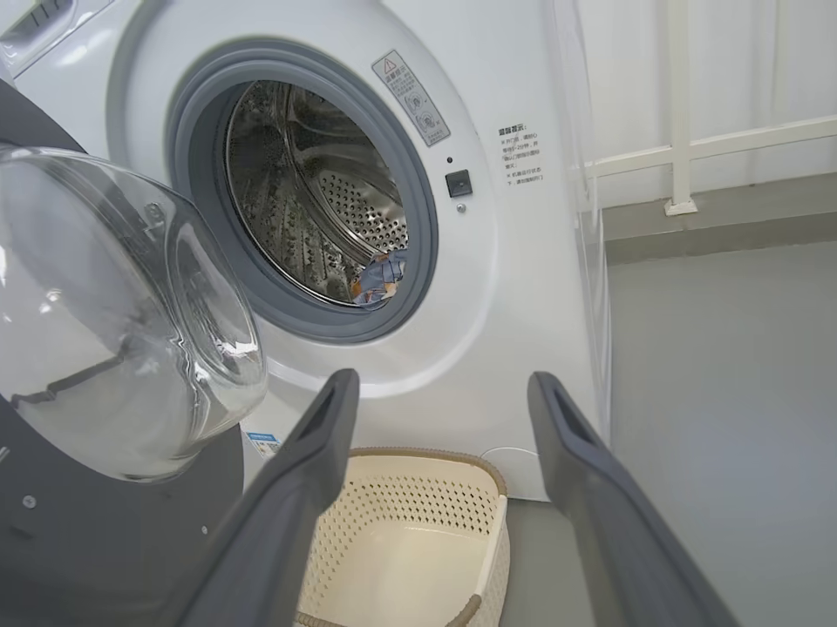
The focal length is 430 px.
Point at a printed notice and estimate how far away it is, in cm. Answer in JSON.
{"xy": [390, 68], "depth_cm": 34.1}
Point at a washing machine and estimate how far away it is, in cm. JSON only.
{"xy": [374, 123], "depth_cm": 36.5}
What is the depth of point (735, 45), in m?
0.88
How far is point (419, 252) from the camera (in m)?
0.42
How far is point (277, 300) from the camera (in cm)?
55.4
